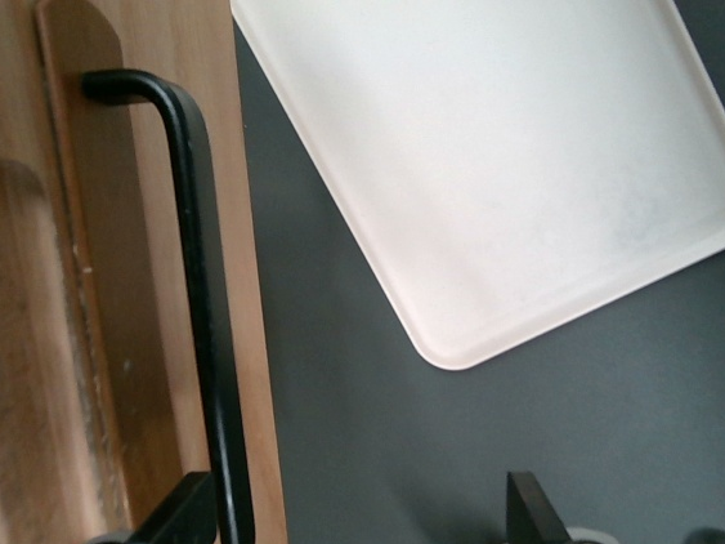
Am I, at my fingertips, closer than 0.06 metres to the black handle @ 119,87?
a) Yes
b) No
b) No
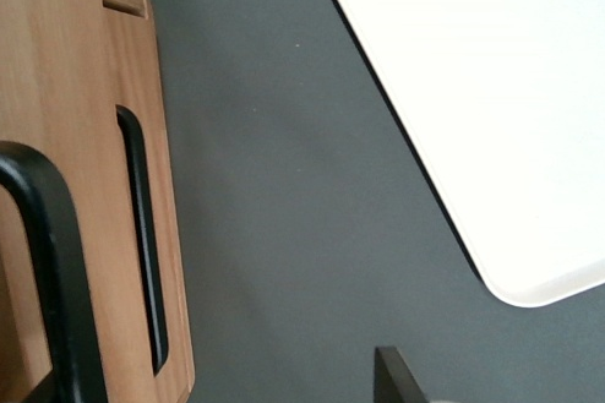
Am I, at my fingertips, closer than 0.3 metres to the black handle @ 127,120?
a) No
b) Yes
b) Yes
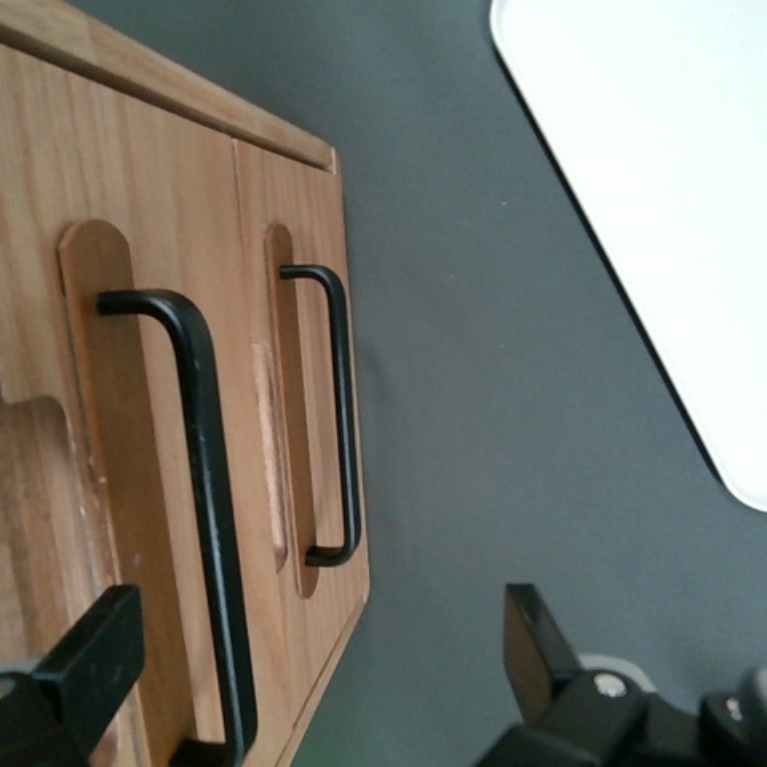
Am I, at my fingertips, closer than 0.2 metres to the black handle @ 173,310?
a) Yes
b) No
a) Yes
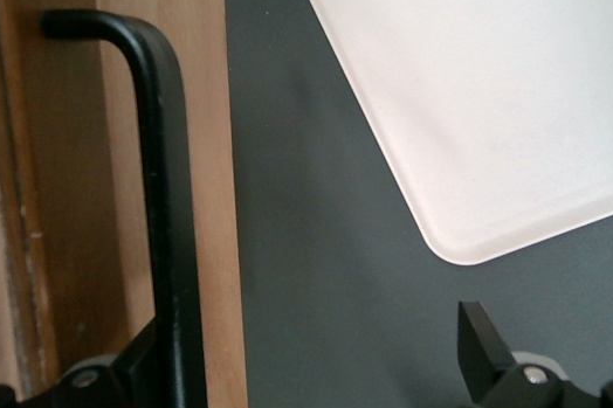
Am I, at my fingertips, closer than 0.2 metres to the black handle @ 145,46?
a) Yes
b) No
a) Yes
